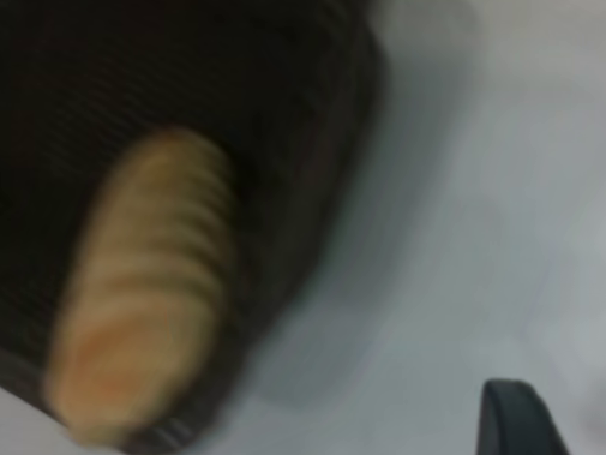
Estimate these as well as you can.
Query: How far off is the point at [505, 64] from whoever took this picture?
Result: roughly 11.3 in
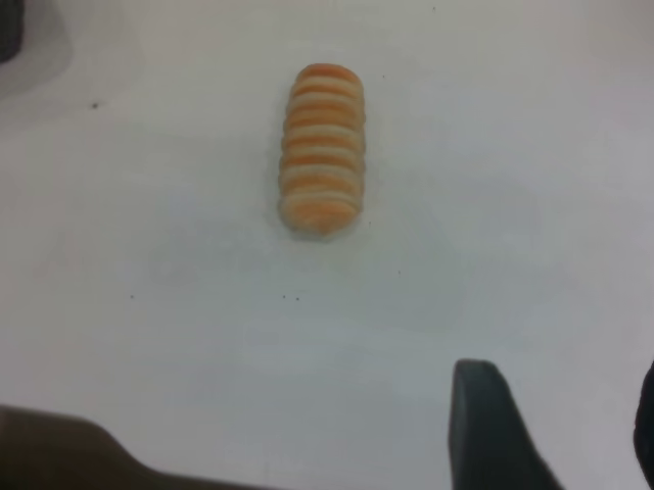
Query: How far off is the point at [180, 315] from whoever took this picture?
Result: roughly 17.0 in
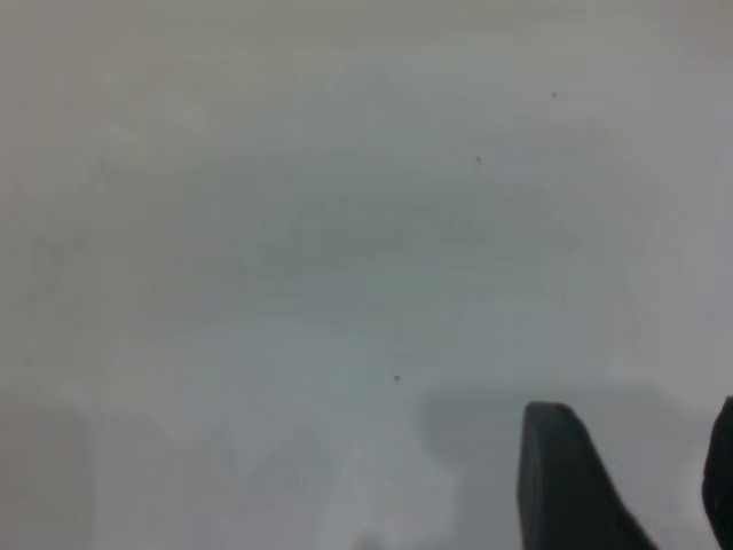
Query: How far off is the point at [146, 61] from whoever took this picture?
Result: roughly 12.4 in
